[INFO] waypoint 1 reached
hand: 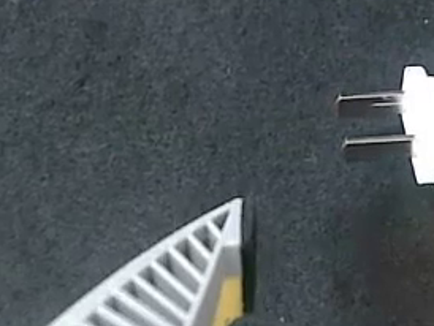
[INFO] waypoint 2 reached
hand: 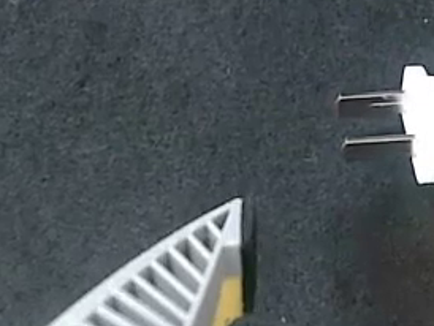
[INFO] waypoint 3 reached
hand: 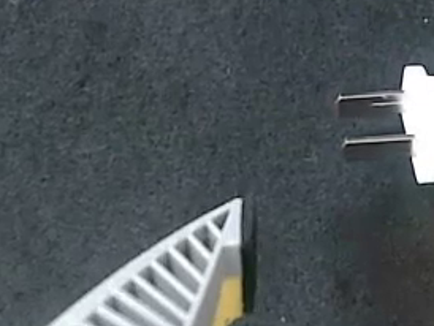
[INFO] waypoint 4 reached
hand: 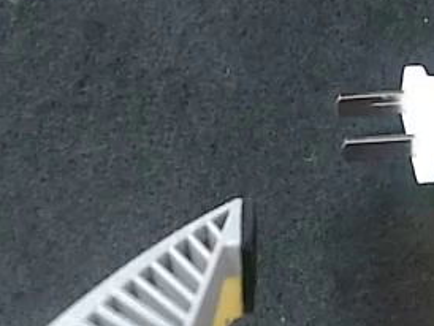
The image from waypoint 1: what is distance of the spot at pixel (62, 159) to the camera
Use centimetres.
17.5 centimeters
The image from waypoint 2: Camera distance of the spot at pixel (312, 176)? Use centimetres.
16.0 centimeters
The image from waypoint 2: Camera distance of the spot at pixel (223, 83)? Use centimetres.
16.8 centimeters
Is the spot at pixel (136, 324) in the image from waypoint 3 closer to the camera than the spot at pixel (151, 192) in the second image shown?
Yes
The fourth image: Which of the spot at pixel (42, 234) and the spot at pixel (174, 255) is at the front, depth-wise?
The spot at pixel (174, 255)
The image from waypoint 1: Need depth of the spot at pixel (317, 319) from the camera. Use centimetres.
15.6 centimeters
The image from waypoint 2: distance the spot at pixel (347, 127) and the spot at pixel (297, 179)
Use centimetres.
1.6 centimeters
